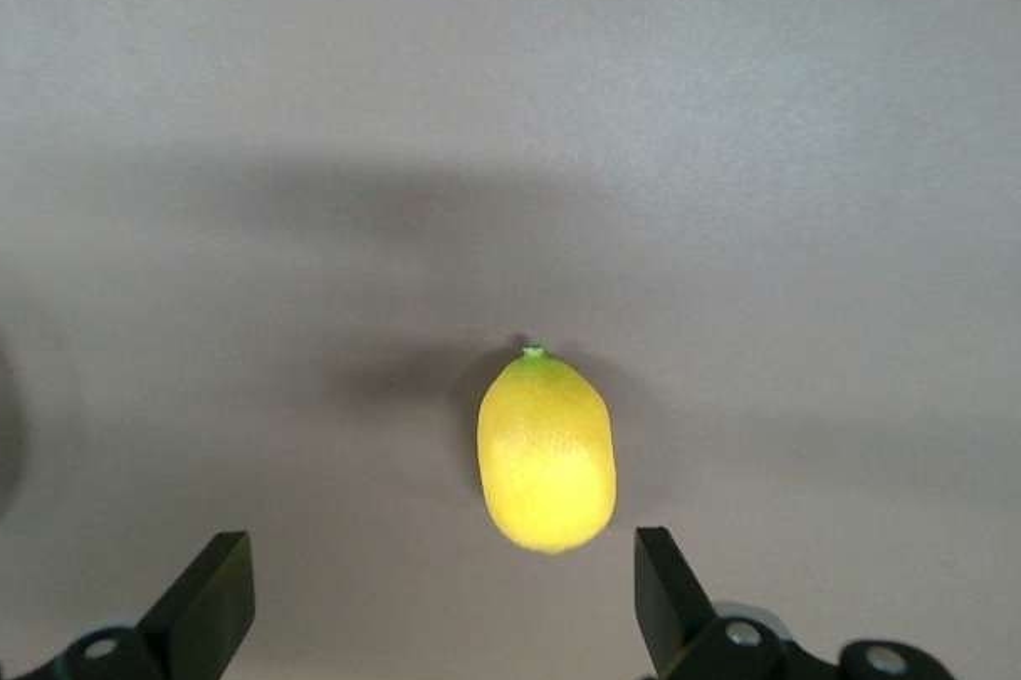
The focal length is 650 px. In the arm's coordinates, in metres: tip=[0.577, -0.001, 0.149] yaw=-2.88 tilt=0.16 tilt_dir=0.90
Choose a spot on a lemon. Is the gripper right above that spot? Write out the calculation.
Lemon: pixel (544, 447)
Going straight down, the gripper lands at: (493, 386)
Offset right in the image ~ 0.022 m
Offset up in the image ~ -0.018 m
Image right, in the arm's axes = (cos(yaw), sin(yaw)) = (cos(-2.88), sin(-2.88)) = (-0.966, -0.259)
Image up, in the arm's axes = (-sin(yaw), cos(yaw)) = (0.259, -0.966)
Move = offset right * image right + offset up * image up = 0.022 * (-0.966, -0.259) + (-0.018) * (0.259, -0.966) = (-0.026, 0.012) m
Goal = tip + move = (0.577, -0.001) + (-0.026, 0.012) = (0.551, 0.011) m
Distance to move = sqrt((-0.026)**2 + 0.012**2) = 0.029 m
Lined up (within 0.02 m)? 0.029 >= 0.02, so no
